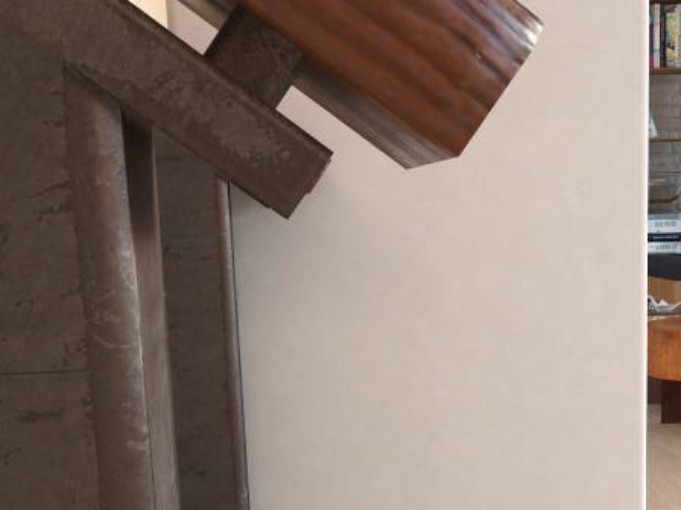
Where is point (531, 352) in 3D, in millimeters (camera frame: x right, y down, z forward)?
(187, 95, 1301)

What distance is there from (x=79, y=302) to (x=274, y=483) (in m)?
1.02

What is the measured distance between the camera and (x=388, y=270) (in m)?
1.29

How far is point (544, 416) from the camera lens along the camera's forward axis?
130 cm

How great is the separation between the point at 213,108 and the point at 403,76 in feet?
0.13

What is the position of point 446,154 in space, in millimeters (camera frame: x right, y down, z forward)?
(23, -21, 297)

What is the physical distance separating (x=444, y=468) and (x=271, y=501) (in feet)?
0.57

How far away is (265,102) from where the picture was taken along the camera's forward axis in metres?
0.29

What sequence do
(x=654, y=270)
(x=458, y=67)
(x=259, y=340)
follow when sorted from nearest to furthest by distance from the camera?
(x=458, y=67) < (x=259, y=340) < (x=654, y=270)

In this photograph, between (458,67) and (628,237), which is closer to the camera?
(458,67)

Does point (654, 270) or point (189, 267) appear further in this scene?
point (654, 270)

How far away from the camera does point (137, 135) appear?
13.0 inches

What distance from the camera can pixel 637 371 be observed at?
1308mm

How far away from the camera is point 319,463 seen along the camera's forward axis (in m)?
1.29

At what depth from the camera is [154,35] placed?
0.29 meters

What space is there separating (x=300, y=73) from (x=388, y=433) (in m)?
0.98

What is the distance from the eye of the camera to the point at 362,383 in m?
1.29

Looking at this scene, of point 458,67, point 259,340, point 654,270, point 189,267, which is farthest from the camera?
point 654,270

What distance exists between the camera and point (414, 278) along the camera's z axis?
129 centimetres

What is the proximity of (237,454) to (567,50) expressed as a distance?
0.49 meters

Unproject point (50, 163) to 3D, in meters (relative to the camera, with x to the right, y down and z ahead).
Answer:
(-0.06, -0.02, 0.29)

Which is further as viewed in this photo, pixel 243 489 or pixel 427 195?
pixel 427 195

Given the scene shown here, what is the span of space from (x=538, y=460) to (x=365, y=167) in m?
0.33
